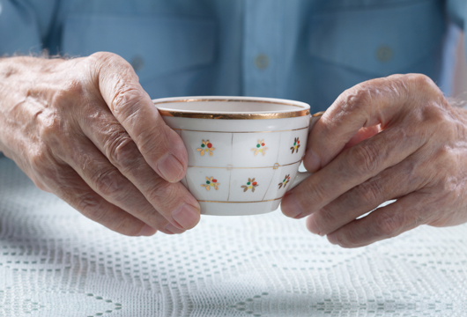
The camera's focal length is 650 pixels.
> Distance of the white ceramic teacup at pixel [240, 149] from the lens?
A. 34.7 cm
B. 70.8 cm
A
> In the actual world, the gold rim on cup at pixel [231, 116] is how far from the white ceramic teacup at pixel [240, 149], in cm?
1.9 cm.
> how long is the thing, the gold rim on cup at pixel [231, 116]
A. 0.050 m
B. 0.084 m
B
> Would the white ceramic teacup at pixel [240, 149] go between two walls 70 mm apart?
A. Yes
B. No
B
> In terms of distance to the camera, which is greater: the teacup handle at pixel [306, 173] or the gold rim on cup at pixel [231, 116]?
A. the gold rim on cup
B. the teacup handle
B
